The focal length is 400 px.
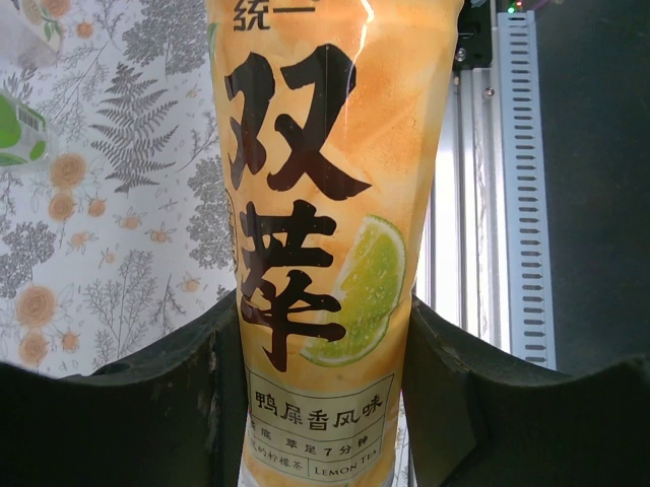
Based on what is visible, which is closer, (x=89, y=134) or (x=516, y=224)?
(x=516, y=224)

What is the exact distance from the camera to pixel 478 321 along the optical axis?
377mm

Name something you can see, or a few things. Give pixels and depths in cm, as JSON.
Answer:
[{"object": "lemon tea bottle", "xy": [320, 233], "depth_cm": 8.7}]

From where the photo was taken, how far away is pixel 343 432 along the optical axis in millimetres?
113

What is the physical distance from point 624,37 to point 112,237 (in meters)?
0.586

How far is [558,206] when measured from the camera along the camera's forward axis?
1.294 ft

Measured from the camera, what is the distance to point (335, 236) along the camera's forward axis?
0.287 ft

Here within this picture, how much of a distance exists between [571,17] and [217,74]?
1.649ft

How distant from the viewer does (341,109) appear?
3.02 inches

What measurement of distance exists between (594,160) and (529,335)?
0.192 meters

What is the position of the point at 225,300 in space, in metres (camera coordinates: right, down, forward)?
(-0.031, 0.018, 0.129)

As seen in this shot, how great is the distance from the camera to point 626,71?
41.7 cm

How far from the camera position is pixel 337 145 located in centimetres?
8.0

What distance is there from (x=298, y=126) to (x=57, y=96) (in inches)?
19.49

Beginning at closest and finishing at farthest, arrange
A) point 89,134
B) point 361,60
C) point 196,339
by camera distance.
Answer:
point 361,60, point 196,339, point 89,134

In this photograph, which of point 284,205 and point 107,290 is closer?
point 284,205

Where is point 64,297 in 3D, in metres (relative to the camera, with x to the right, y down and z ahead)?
(-0.263, 0.055, 0.403)

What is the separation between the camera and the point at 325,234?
0.287 feet
